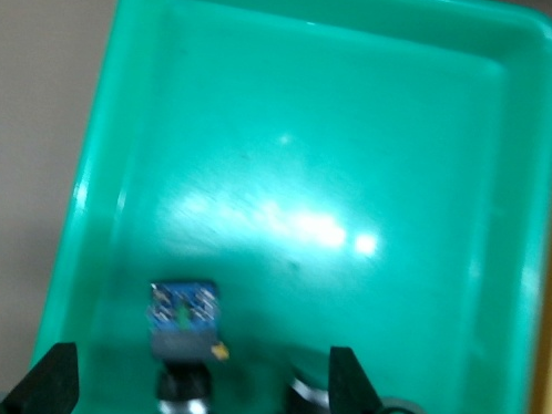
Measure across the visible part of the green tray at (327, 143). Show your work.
Real size ≈ 25.2 cm
Edges: (72, 197), (544, 258)
Apparent size = sqrt((544 - 72)^2 + (258 - 197)^2) = 476 px
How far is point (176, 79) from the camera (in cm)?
25.8
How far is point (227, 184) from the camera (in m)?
0.251
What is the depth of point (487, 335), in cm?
23.4
